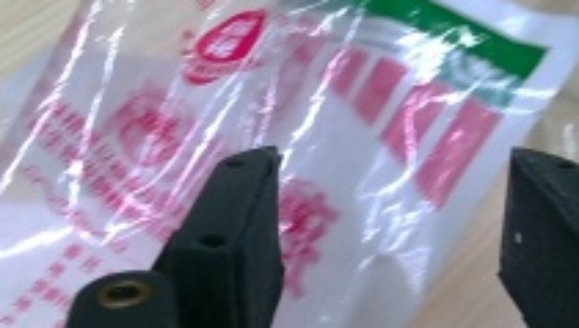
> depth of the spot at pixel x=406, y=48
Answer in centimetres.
Somewhere near 14.8 centimetres.
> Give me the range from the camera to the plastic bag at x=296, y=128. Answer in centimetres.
It's 15.3 centimetres away.
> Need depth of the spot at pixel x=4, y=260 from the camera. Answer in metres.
It's 0.135 metres away.
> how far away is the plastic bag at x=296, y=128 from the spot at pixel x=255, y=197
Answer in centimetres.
~6.9 centimetres
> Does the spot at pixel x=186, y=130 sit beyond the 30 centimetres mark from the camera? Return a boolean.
False
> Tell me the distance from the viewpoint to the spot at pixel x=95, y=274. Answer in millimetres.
Looks like 138 millimetres.
